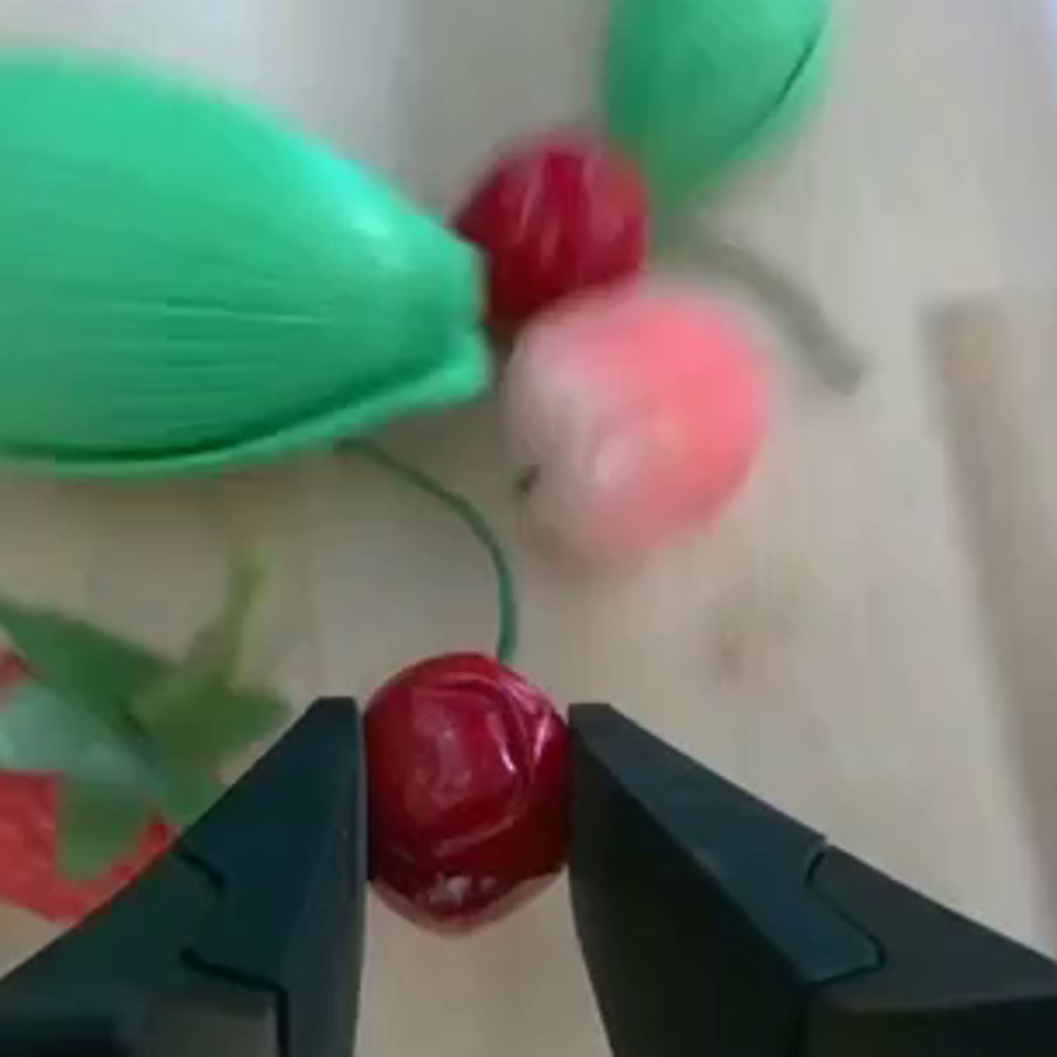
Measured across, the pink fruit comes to 0.031 meters.
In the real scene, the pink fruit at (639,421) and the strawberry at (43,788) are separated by 0.077 meters, point to point.
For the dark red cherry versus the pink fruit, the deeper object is the pink fruit.
